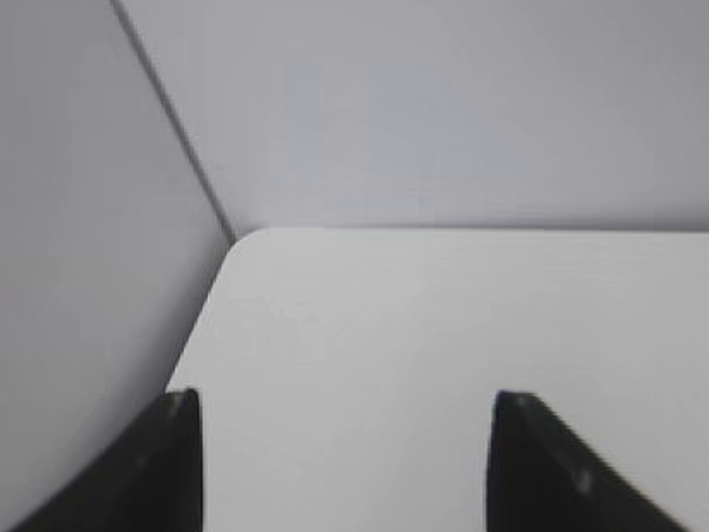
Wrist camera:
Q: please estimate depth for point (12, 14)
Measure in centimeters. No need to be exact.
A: Roughly 44 cm.
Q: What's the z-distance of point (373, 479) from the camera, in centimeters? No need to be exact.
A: About 39 cm from the camera.
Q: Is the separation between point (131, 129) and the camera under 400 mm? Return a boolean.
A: false
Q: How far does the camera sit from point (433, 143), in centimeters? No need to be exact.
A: I'd estimate 48 cm.
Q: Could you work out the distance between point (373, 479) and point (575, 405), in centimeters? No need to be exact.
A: I get 10 cm.
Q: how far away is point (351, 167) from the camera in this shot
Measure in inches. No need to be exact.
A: 20 in, roughly.
